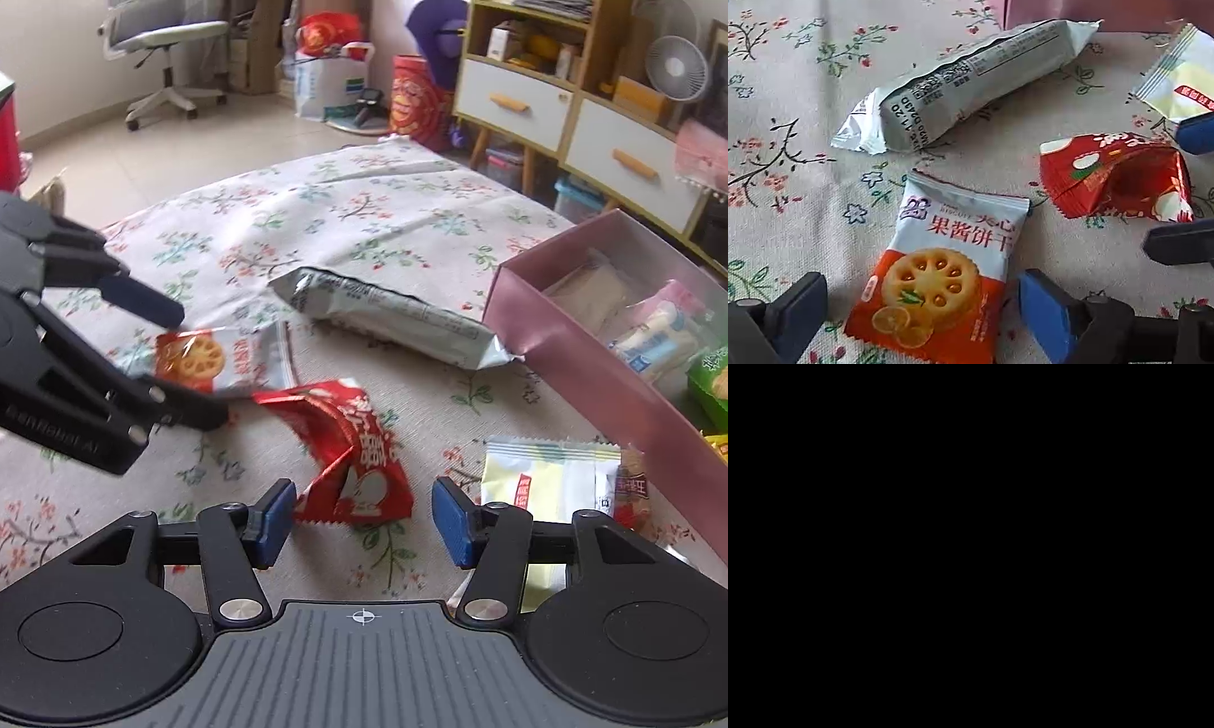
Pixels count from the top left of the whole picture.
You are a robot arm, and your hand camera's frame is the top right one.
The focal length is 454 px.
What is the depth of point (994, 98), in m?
0.200
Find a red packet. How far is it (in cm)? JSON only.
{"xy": [1115, 182], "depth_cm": 16.4}
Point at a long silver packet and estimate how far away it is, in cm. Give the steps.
Location: (969, 84)
Edges: (951, 56), (977, 111)
Apparent size = √((977 − 951)² + (111 − 56)²) = 61 px
Actual size ≈ 2.6 cm
Distance = focal length × actual size ÷ apparent size = 454 × 2.6 ÷ 61 = 19.4 cm
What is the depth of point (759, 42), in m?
0.258
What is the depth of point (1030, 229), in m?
0.174
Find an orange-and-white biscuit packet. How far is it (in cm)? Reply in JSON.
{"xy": [938, 285], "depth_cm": 15.0}
